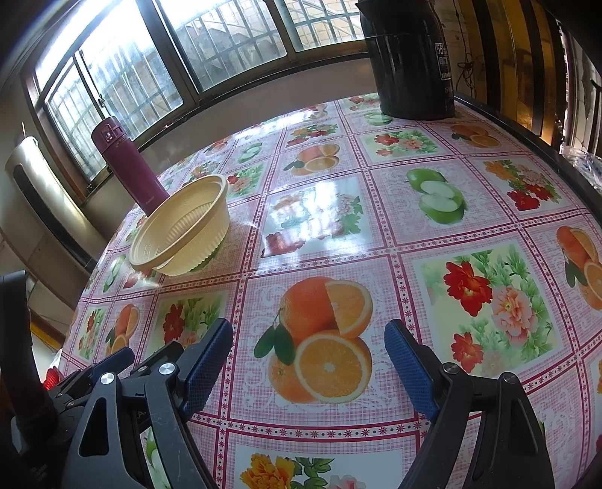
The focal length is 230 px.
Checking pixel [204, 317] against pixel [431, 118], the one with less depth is pixel [204, 317].
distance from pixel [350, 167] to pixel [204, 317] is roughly twenty-two centimetres
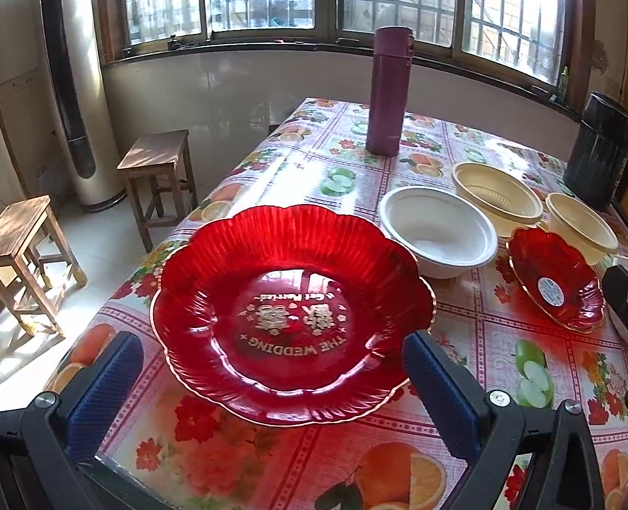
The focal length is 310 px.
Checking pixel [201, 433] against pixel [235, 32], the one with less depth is pixel [201, 433].
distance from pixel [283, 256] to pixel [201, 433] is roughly seventeen centimetres
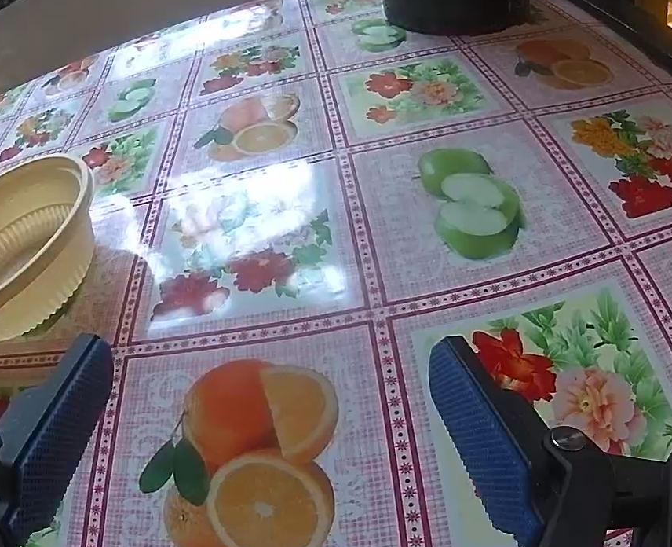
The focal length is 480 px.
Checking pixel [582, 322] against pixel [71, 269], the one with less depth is pixel [582, 322].
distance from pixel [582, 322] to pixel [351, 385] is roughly ten centimetres
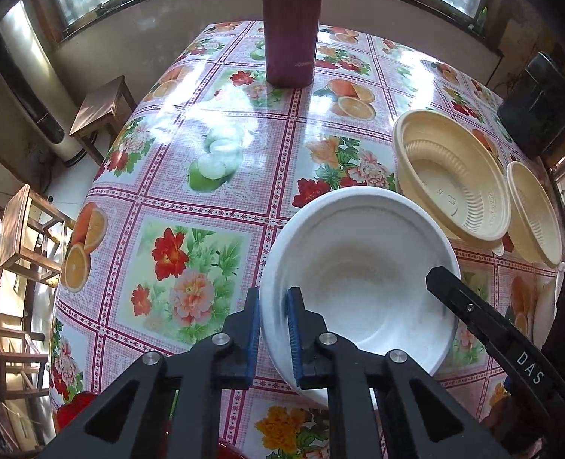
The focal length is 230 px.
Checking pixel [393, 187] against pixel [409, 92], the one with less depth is pixel [393, 187].
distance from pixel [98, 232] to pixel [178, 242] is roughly nine centimetres
